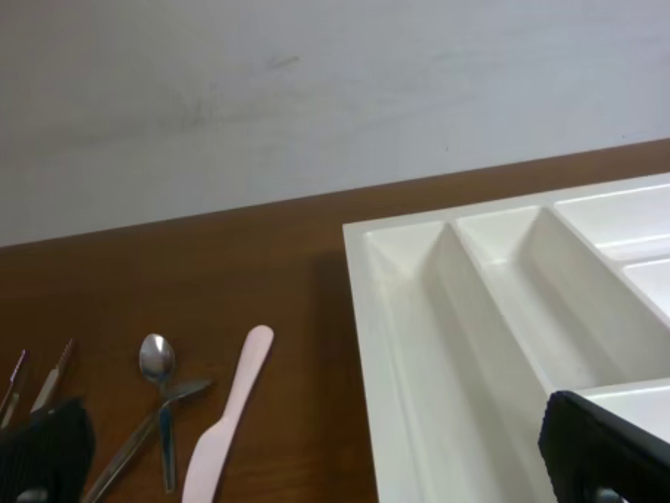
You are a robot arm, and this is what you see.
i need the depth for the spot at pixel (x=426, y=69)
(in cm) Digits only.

56.3

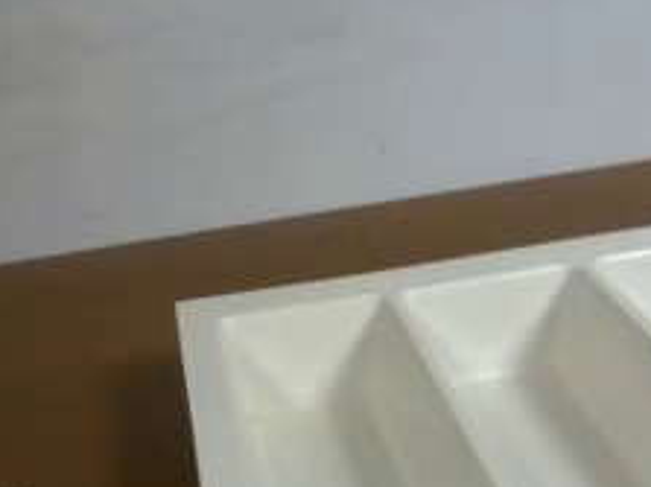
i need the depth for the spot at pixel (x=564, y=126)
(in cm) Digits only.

65.0

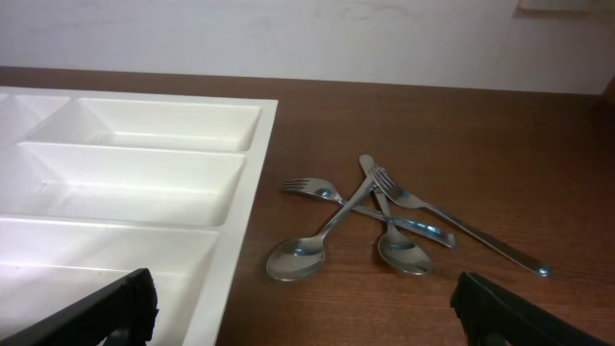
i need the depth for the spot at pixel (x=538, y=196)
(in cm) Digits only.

35.0

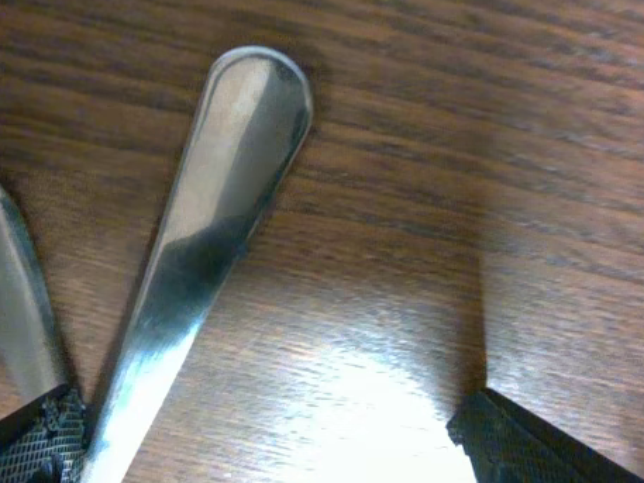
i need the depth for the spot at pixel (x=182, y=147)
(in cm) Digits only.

7.8

